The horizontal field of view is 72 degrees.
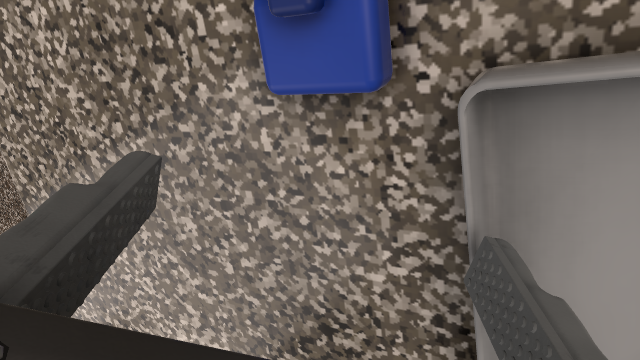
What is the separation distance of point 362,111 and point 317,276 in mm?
104

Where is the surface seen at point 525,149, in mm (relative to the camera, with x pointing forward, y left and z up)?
(171, -80, 12)

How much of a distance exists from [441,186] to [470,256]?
0.123 feet

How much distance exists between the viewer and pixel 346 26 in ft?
0.54

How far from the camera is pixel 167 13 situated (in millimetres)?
228

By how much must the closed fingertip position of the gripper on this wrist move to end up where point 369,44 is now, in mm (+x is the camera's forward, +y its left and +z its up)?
(12, -18, 65)

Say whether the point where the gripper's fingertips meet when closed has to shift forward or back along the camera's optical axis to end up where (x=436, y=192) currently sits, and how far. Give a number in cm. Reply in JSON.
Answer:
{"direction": "forward", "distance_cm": 4.7}

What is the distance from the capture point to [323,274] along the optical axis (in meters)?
0.25

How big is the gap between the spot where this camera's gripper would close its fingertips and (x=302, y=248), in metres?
0.10

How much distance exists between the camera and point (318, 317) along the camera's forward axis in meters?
0.27

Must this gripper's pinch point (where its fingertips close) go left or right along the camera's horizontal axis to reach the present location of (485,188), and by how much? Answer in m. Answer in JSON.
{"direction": "right", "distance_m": 0.067}

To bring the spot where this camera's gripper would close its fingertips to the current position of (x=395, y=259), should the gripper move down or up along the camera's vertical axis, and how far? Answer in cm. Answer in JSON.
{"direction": "down", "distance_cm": 2.6}

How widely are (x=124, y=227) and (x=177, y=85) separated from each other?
14.0 centimetres

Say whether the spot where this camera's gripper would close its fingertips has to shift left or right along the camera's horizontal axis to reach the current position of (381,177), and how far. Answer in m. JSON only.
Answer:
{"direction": "right", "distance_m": 0.029}

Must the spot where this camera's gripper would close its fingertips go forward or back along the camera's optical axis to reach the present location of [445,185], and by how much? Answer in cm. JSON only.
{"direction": "forward", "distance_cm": 4.4}

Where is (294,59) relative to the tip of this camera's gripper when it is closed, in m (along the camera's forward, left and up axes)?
(0.028, 0.011, 0.063)

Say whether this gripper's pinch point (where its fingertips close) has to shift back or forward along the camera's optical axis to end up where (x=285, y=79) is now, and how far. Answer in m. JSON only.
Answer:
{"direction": "forward", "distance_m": 0.034}

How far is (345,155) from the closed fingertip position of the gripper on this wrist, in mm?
67

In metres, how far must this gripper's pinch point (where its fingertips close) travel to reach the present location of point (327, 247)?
0.09

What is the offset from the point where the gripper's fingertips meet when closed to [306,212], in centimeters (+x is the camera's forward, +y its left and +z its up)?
(8.6, 0.8, -0.3)
